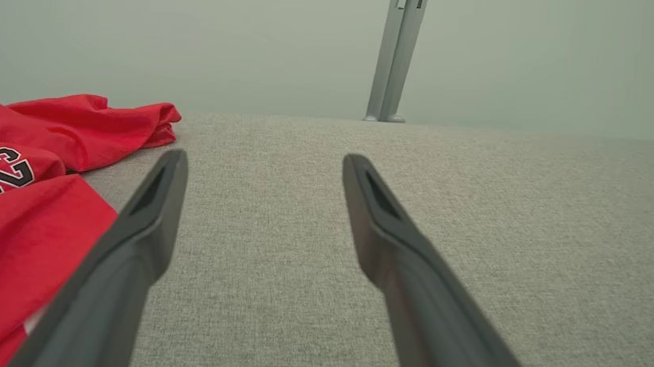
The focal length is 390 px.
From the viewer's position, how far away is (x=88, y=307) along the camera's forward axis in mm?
61

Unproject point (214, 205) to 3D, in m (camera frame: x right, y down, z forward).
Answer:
(-0.086, 0.018, 0.297)

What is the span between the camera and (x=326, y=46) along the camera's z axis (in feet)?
2.21

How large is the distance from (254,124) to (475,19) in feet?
1.39

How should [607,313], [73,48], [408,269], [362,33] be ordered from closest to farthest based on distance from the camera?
[408,269] < [607,313] < [73,48] < [362,33]

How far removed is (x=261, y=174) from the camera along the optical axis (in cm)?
34.2

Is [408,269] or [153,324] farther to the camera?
[153,324]

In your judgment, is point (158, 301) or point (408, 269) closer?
point (408, 269)

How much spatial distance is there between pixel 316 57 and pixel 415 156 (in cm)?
34.3

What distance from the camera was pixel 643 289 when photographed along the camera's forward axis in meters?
0.31

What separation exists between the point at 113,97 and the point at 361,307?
0.56 m

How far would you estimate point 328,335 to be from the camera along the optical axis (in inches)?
9.16

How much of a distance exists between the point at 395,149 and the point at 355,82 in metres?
0.34

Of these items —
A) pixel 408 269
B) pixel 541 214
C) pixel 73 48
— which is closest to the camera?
pixel 408 269

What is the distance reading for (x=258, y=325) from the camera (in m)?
0.23

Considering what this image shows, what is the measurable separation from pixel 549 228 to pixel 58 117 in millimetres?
419

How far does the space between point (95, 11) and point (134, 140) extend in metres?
0.34

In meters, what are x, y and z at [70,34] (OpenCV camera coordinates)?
(-0.389, -0.227, 0.521)

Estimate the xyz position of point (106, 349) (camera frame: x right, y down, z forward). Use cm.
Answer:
(-3.5, 2.7, 6.0)

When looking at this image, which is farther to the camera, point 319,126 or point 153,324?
point 319,126

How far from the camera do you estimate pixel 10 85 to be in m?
0.53

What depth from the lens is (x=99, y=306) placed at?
6.2 cm

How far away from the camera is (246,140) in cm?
38.8
